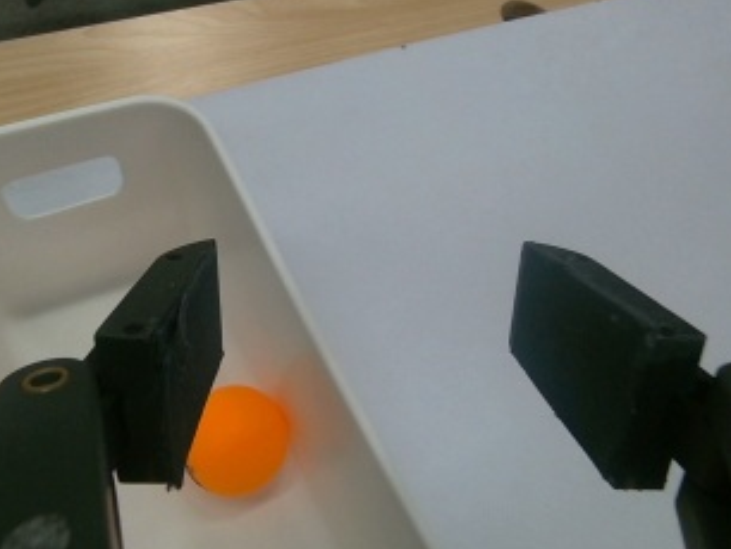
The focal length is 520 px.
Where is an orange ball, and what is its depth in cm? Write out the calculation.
Position in the image: (240, 440)
Opposite edges: (224, 495), (262, 390)
Apparent span = sqrt((262 - 224)**2 + (495 - 390)**2) = 112 px
Real span ~ 4.3 cm
Depth = focal length * real span / apparent span = 520 * 4.3 / 112 = 20.0 cm
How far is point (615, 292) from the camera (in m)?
0.078
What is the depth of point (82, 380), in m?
0.068
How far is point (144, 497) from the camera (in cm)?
21.0
